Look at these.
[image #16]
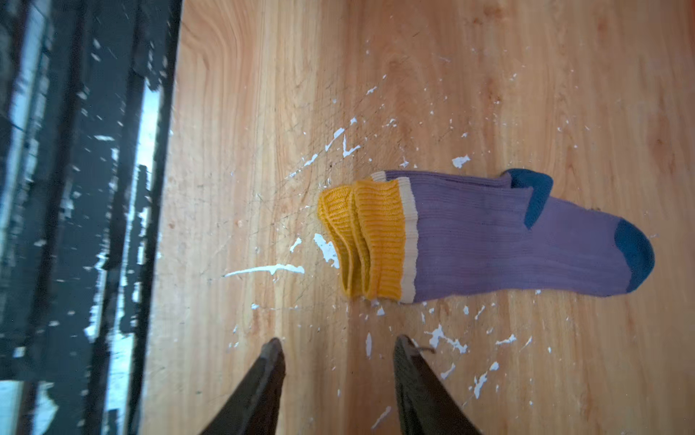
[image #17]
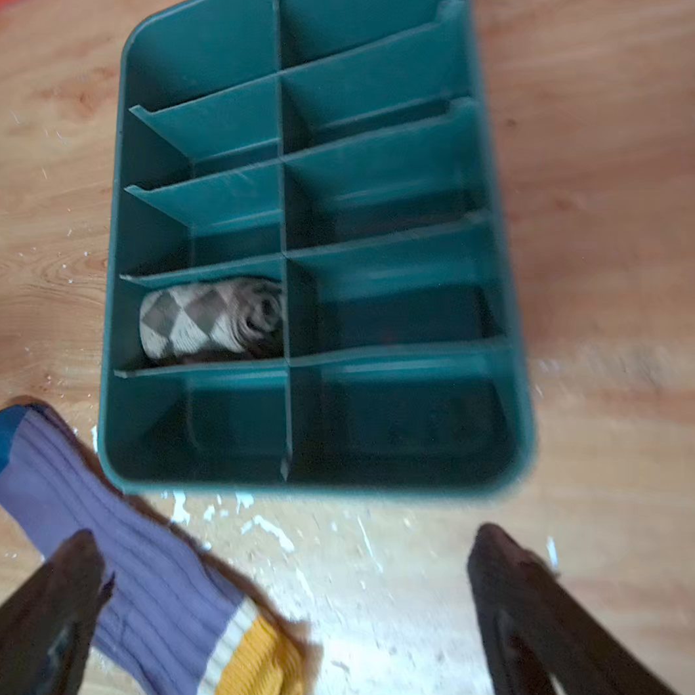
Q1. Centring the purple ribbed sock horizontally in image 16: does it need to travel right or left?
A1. left

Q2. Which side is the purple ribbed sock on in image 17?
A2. left

